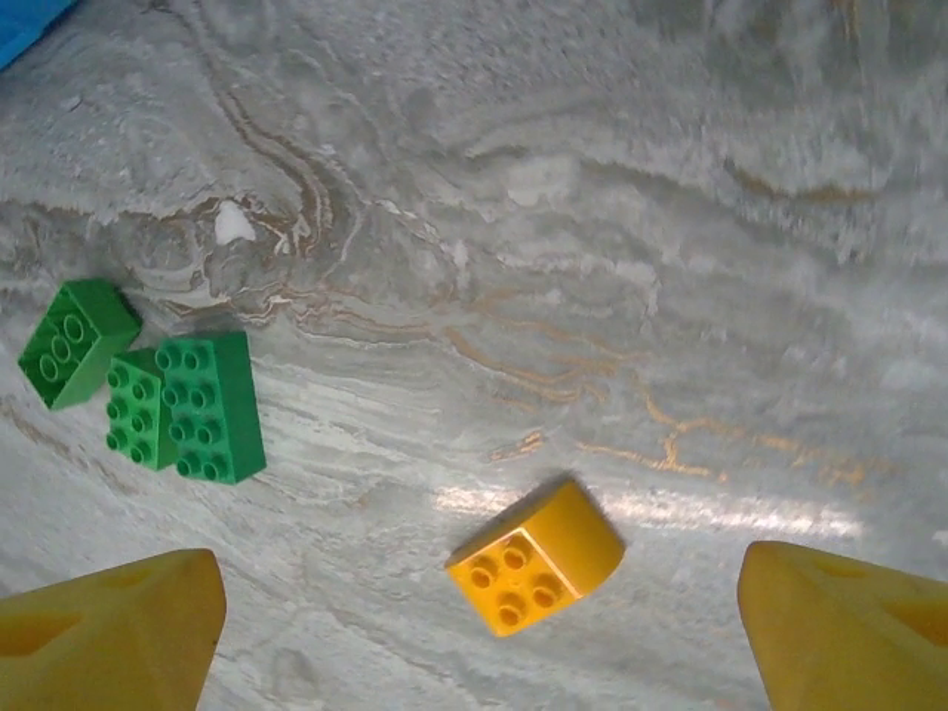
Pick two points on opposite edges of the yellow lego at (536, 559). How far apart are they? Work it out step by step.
Real size: about 5.8 cm
Edge pixels: (475, 606), (600, 512)
Size in the image = sqrt((600 - 475)^2 + (606 - 512)^2) = 156 px
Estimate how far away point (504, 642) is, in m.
0.230
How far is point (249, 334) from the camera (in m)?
0.249
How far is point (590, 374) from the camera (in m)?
0.192
